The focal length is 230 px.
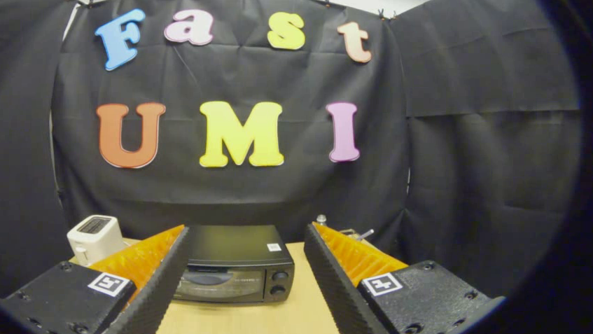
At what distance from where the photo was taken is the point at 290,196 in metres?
0.971

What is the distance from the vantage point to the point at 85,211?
2.269ft

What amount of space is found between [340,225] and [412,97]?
2.811 ft

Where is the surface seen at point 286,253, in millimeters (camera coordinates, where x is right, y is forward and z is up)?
(-14, 503, -233)

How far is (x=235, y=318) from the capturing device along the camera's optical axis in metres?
0.435

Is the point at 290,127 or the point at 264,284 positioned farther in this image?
the point at 290,127

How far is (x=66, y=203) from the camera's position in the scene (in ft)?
2.122

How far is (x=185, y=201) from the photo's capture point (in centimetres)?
83.7

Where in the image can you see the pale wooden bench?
[244,333]

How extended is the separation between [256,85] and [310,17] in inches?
23.97

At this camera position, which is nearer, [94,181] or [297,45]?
[94,181]

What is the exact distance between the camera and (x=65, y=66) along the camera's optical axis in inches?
22.61

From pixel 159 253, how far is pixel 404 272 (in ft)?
0.397

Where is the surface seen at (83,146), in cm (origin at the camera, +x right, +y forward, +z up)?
(-89.9, 66.6, 7.5)

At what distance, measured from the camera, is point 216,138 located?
0.882 metres

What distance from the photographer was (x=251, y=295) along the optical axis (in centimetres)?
45.7

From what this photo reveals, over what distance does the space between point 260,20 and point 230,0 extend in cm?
23.2
